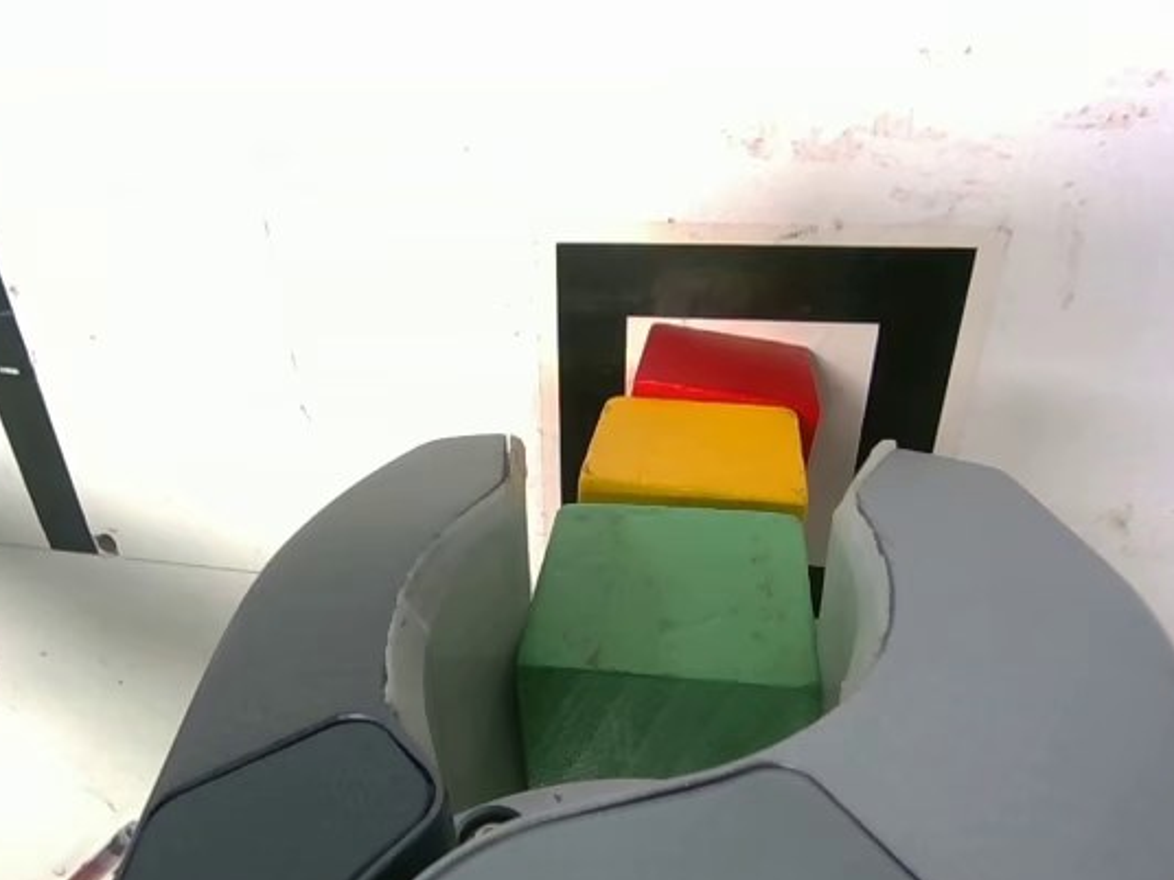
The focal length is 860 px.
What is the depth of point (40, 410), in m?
0.28
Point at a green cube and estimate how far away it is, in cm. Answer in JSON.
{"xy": [651, 616], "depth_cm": 11.6}
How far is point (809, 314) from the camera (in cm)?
20.8
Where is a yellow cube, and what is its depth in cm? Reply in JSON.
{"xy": [699, 447], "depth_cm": 16.2}
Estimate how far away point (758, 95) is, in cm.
18.8
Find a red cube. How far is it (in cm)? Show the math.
Position in the image: (686, 364)
Edge pixels: (646, 344), (819, 408)
Size in pixels = √((819 − 646)² + (408 − 344)²) = 184 px
True size ≈ 4.4 cm
Distance from the camera = focal length × true size / size in pixels = 860 × 4.4 / 184 = 20.6 cm
